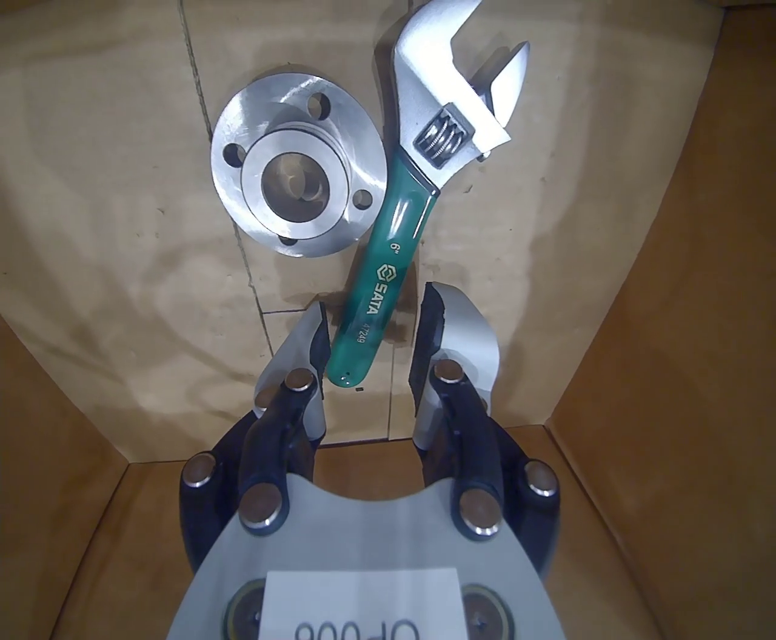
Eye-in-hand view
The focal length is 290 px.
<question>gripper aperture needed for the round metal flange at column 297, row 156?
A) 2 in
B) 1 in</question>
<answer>A) 2 in</answer>
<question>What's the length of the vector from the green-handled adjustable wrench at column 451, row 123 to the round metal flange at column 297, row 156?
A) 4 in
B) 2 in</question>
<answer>B) 2 in</answer>
